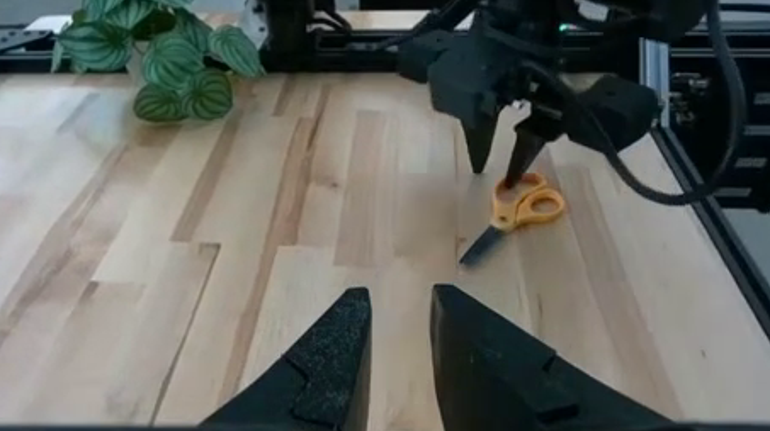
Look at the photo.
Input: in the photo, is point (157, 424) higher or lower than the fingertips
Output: lower
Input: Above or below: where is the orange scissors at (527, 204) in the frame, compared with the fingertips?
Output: above
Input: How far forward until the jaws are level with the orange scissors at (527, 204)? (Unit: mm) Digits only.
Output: 307
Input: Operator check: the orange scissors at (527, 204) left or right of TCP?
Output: right
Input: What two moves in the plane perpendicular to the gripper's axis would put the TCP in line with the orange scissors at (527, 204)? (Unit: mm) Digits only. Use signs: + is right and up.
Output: [126, -85]
